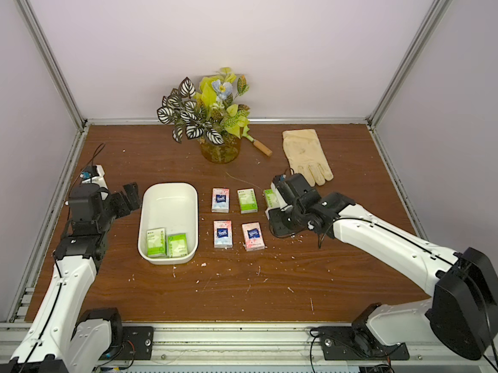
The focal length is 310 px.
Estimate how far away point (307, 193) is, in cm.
65.7
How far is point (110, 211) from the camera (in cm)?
71.4
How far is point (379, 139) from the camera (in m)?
1.24
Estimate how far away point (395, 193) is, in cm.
103.2
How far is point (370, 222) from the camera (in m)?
0.54
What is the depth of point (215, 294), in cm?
82.5
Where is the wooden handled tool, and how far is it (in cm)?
(263, 149), 112.9 cm
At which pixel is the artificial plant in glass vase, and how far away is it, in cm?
(211, 112), 94.5 cm
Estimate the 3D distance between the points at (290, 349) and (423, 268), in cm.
44.3
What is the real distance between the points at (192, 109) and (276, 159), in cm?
38.7
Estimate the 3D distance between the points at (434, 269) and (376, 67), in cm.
82.5
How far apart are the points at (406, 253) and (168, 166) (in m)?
0.77
